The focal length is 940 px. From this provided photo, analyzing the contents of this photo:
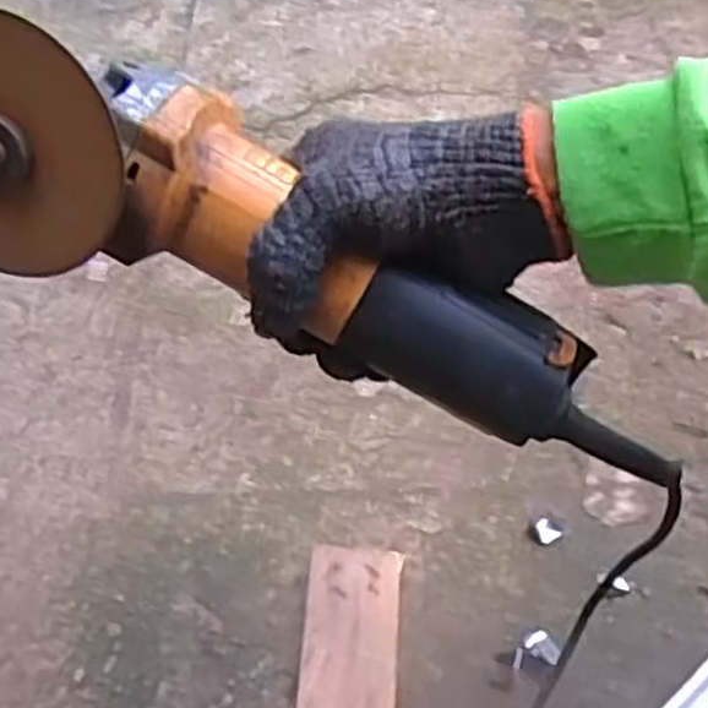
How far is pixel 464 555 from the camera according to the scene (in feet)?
2.237

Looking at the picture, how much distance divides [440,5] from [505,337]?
3.285ft

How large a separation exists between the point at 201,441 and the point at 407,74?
1.952 ft

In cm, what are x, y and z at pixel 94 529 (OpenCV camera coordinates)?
(-18.9, 12.8, 68.6)

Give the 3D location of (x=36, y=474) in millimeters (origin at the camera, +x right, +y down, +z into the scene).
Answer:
(-243, 92, 717)

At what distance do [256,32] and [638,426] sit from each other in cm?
71.7

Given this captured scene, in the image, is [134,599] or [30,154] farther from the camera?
[134,599]

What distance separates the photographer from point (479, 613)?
65.0cm

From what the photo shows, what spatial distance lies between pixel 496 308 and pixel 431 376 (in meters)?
0.038

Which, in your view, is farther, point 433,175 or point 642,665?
point 642,665

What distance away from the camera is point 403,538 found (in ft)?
2.268

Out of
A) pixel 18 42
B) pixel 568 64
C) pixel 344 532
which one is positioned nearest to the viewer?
pixel 18 42

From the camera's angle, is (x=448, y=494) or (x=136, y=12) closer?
(x=448, y=494)

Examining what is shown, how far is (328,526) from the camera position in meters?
0.689

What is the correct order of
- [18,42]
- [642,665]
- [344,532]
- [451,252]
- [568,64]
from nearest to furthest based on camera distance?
1. [18,42]
2. [451,252]
3. [642,665]
4. [344,532]
5. [568,64]

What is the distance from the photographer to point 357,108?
1.089 metres

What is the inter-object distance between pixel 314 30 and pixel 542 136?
915 mm

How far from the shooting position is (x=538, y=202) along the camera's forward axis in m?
0.344

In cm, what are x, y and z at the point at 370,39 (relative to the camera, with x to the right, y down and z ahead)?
(2.1, -39.8, 118.4)

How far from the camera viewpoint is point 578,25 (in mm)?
1220

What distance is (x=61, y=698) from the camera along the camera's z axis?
601 mm

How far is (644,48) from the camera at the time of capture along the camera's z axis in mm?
1179

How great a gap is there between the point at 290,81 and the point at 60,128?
2.628ft
